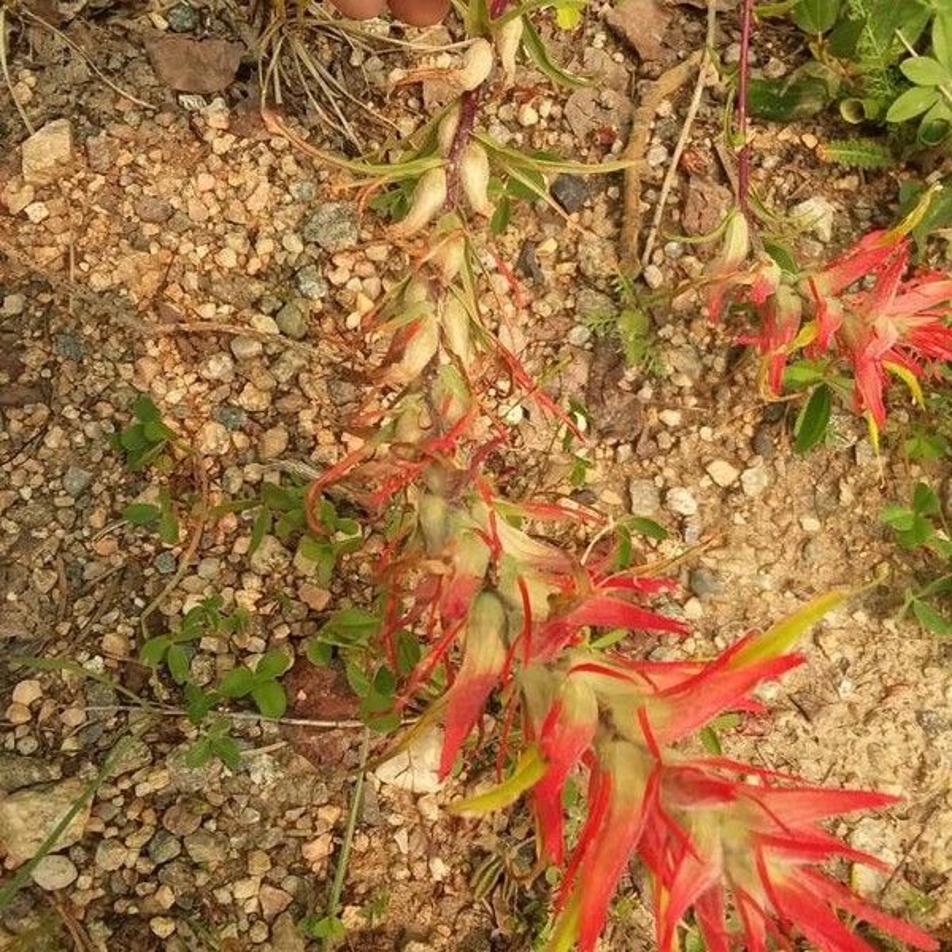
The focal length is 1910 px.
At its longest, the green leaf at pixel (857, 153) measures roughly 1 in.
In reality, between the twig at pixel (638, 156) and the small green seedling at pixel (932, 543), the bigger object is the twig.
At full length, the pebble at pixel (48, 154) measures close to 1 in.
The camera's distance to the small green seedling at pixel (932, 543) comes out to 21 in.
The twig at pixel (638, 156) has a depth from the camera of 22 in.
